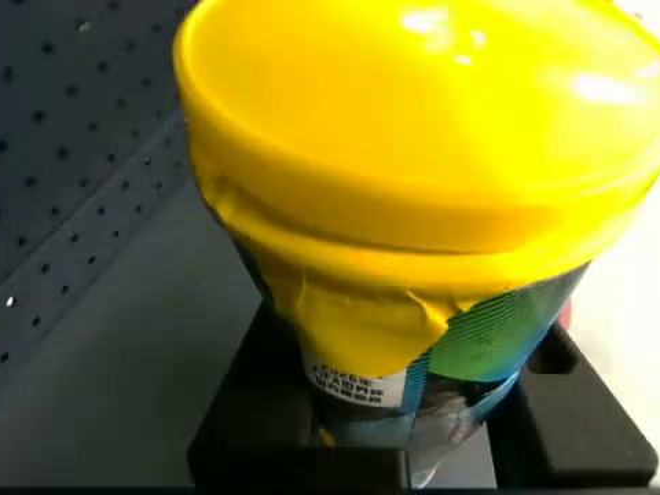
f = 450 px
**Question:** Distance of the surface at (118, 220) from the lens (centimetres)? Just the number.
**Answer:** 33

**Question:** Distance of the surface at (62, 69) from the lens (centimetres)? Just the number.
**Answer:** 27

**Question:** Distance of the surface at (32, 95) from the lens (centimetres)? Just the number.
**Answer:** 26

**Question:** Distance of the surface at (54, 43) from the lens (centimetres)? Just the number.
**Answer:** 26

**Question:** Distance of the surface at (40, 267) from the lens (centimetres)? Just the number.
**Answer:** 28

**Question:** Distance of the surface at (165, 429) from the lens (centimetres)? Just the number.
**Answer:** 26

